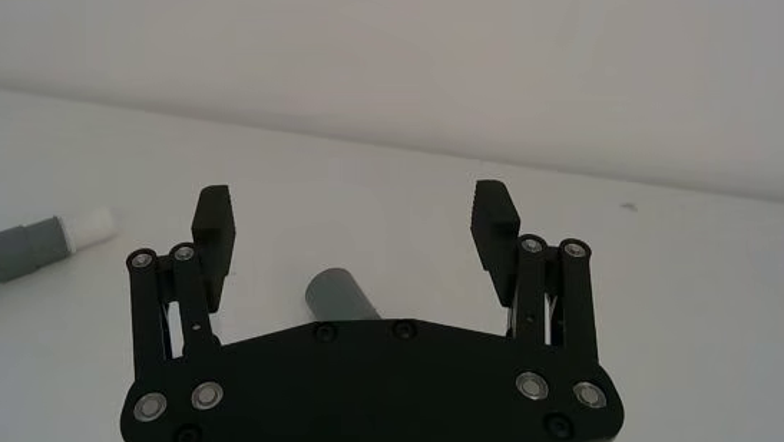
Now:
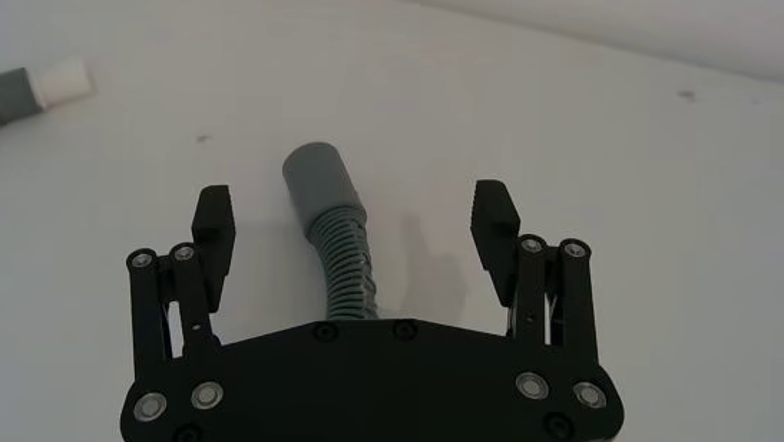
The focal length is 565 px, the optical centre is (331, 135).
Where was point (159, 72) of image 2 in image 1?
[177, 214]
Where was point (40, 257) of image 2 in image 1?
[86, 390]
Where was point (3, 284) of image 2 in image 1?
[53, 420]
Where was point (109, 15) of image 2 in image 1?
[123, 166]
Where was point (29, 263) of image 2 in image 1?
[76, 397]
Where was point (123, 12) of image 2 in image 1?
[136, 163]
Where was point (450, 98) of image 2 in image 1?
[437, 221]
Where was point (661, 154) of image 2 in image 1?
[619, 255]
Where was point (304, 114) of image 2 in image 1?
[313, 243]
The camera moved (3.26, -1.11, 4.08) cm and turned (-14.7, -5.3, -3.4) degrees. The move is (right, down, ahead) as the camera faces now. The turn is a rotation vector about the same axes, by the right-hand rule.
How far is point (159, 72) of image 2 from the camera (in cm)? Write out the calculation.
Match in image 1: (177, 214)
Lens distortion: small
With the camera's turn undone = (177, 214) rotated by (14.7, 5.3, 3.4) degrees = (232, 61)
Shift in x = 232 − 159 = 73 px
Pixels from centre = 232 − 331 = -99 px
Depth = (focal length × move right − pixels from centre × move ahead) ÷ shift = (565 × 3.26 − (-99) × 4.08) ÷ 73 = (1841.9 − (-403.92)) ÷ 73 = 2245.82 ÷ 73 = 30.8 cm
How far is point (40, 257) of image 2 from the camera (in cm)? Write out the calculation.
Match in image 1: (86, 390)
Lens distortion: small
With the camera's turn undone = (86, 390) rotated by (14.7, 5.3, 3.4) degrees = (152, 213)
Shift in x = 152 − 40 = 112 px
Pixels from centre = 152 − 331 = -179 px
Depth = (focal length × move right − pixels from centre × move ahead) ÷ shift = (565 × 3.26 − (-179) × 4.08) ÷ 112 = (1841.9 − (-730.32)) ÷ 112 = 2572.22 ÷ 112 = 23.0 cm
